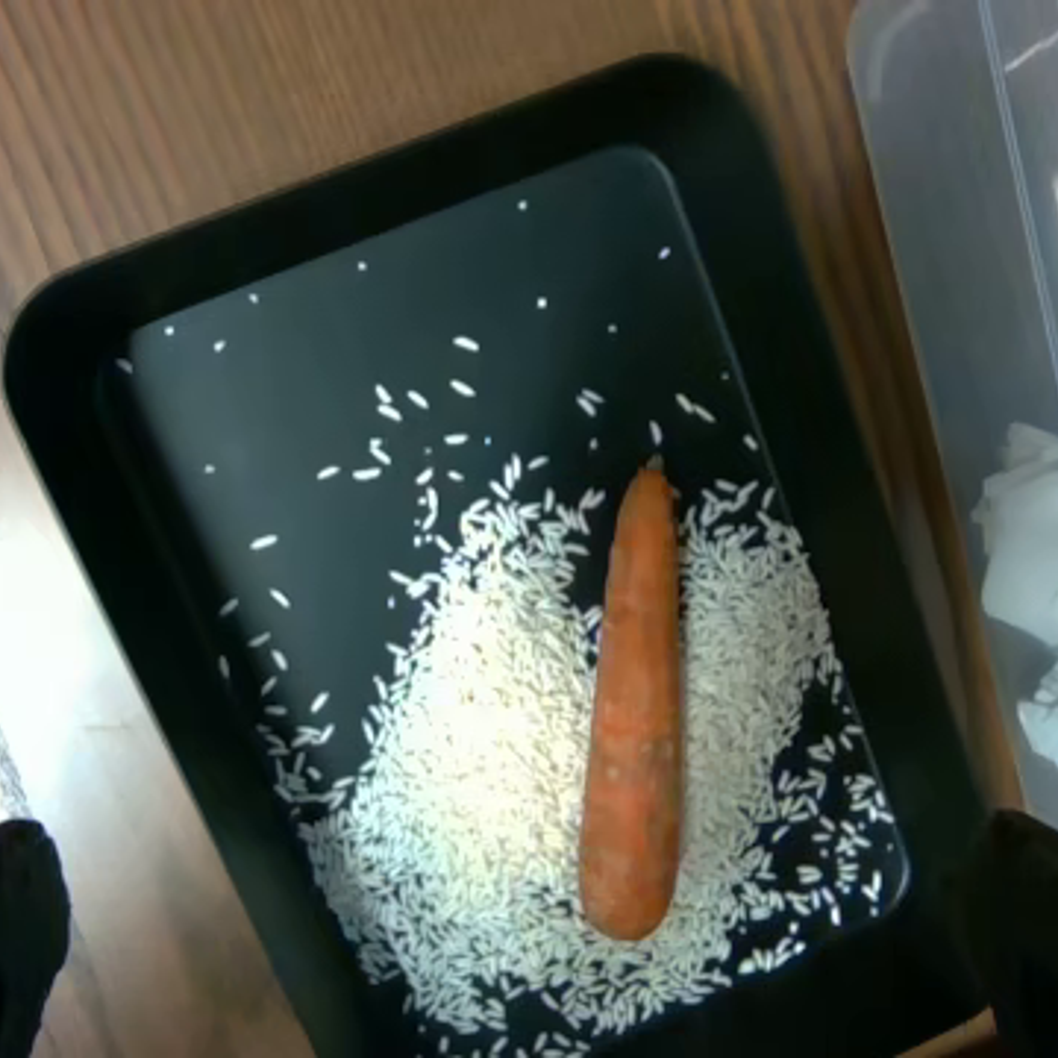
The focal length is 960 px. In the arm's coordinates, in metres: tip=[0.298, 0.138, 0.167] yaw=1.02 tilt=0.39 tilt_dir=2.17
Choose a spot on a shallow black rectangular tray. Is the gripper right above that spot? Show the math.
Shallow black rectangular tray: at (865, 997)
Where the gripper would land: (396, 588)
Offset right in the image ≈ 0.142 m
Offset up in the image ≈ -0.128 m
Image right, in the arm's axes = (cos(yaw), sin(yaw)) = (cos(1.02), sin(1.02)) = (0.523, 0.852)
Image up, in the arm's axes = (-sin(yaw), cos(yaw)) = (-0.852, 0.523)
Move = offset right * image right + offset up * image up = 0.142 * (0.523, 0.852) + (-0.128) * (-0.852, 0.523) = (0.183, 0.054) m
Target = tip + move = (0.298, 0.138) + (0.183, 0.054) = (0.481, 0.192) m
Distance to move = sqrt(0.183^2 + 0.054^2) = 0.191 m
Lined up (within 0.02 m)? 0.191 >= 0.02, so no
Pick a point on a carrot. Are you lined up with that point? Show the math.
Carrot: at (636, 750)
Where the gripper would land: (396, 588)
Offset right in the image ≈ 0.063 m
Offset up in the image ≈ -0.041 m
Image right, in the arm's axes = (cos(yaw), sin(yaw)) = (cos(1.02), sin(1.02)) = (0.523, 0.852)
Image up, in the arm's axes = (-sin(yaw), cos(yaw)) = (-0.852, 0.523)
Move = offset right * image right + offset up * image up = 0.063 * (0.523, 0.852) + (-0.041) * (-0.852, 0.523) = (0.068, 0.032) m
Target = tip + move = (0.298, 0.138) + (0.068, 0.032) = (0.366, 0.170) m
Distance to move = sqrt(0.068^2 + 0.032^2) = 0.075 m
Lined up (within 0.02 m)? 0.075 >= 0.02, so no
